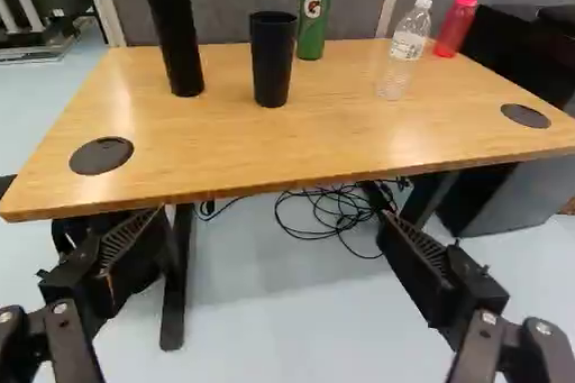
how long is the thing, the black tumbler at <273, 29>
I need it in millimetres.
Answer:
180 millimetres.
How wide do my fingers need to spread to hold the black tumbler at <273, 29>? I need it in millimetres.
Answer:
73 millimetres.
Give the depth of the black tumbler at <273, 29> relative to the camera. I need it in millimetres.
Answer:
451 millimetres.
